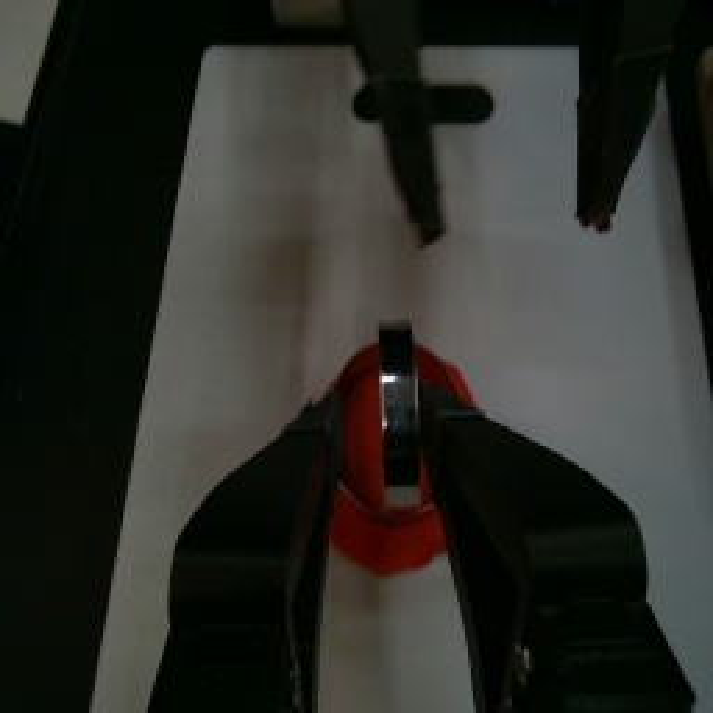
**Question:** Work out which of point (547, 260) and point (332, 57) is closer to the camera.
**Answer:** Point (547, 260).

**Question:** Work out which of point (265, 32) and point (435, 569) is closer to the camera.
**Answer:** Point (435, 569).

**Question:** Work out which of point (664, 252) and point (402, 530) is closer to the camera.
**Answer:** Point (402, 530).

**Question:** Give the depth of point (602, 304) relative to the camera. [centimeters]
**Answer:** 22.6 centimetres.

